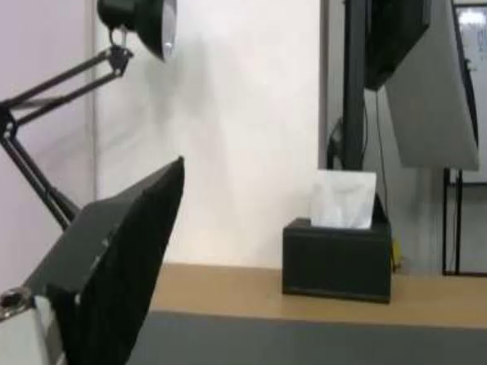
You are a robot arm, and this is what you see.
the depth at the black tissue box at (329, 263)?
72.7 cm
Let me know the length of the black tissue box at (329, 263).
19.4 cm
